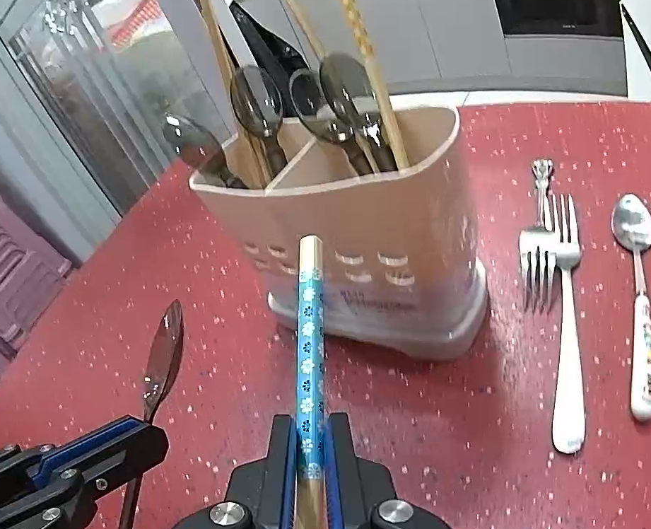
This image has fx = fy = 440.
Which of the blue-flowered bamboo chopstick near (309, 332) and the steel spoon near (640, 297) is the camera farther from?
The steel spoon is the more distant one.

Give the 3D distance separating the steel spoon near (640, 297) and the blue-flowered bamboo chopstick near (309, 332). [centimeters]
That's roughly 21.6 cm.

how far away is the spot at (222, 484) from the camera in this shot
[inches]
Approximately 9.4 in.

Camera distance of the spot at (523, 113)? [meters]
Roughly 0.452 m from the viewpoint.

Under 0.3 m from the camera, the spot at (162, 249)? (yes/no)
no

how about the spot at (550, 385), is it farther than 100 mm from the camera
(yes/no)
yes

